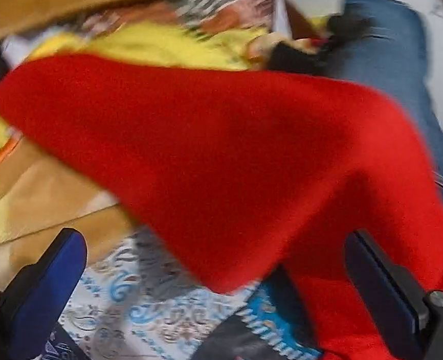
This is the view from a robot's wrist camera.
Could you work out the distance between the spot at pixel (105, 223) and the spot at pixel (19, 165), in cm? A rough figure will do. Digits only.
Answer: 7
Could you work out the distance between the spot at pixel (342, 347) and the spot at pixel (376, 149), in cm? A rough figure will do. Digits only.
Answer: 21
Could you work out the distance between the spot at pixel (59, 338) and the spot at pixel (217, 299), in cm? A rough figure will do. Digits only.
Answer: 13
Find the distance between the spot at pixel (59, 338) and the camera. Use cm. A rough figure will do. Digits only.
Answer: 17
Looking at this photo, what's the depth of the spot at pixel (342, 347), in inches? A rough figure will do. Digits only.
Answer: 10
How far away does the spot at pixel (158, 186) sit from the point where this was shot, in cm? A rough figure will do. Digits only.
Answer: 20
